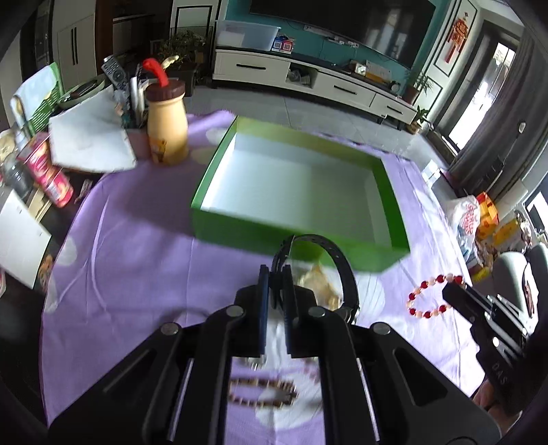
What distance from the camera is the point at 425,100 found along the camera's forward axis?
1.744 m

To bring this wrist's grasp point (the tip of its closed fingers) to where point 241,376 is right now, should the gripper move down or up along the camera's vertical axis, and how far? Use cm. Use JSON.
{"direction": "down", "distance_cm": 13.8}

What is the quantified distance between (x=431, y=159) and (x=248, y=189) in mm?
2402

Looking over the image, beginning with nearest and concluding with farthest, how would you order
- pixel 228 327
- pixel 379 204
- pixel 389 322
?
pixel 228 327
pixel 389 322
pixel 379 204

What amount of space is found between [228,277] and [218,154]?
162 millimetres

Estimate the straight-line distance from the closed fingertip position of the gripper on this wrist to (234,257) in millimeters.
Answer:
140

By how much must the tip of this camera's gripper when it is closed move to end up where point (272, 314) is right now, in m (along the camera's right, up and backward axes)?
(-0.001, -0.080, -0.098)

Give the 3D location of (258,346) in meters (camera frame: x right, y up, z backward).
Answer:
(-0.006, -0.047, -0.065)

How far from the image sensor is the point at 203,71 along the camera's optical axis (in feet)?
4.679

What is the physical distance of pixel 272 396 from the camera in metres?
0.169

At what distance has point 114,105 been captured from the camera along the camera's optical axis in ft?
0.847

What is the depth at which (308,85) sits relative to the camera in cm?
156.6

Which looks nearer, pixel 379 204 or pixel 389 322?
pixel 389 322

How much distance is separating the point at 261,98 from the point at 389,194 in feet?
5.217

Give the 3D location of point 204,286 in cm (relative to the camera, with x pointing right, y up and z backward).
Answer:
(-8.2, -8.2, -23.0)

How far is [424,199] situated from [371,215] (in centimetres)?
24.6

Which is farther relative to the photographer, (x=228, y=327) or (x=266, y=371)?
(x=266, y=371)

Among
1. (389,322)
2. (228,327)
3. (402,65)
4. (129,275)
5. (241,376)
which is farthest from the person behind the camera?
(402,65)

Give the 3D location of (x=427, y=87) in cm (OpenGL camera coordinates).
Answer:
(176.0, 148.5, -157.5)

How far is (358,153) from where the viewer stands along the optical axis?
0.354 metres

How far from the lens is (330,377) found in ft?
0.148

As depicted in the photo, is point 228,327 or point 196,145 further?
point 196,145

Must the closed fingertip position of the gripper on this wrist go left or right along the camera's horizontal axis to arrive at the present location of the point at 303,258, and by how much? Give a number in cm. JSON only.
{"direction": "right", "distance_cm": 3.8}

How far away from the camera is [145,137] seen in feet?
0.940

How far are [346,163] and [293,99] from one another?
159.3cm

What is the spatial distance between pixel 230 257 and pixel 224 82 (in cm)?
176.5

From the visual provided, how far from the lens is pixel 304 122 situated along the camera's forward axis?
1.444 meters
